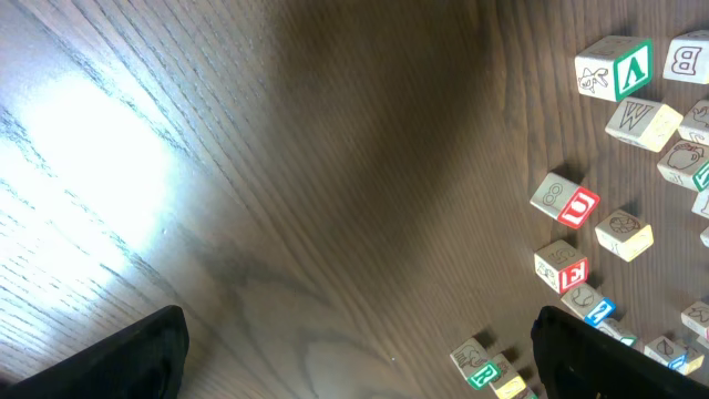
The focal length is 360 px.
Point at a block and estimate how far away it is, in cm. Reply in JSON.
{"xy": [614, 64], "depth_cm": 22.7}
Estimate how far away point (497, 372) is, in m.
0.350
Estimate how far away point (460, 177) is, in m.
0.267
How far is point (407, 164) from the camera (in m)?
0.248
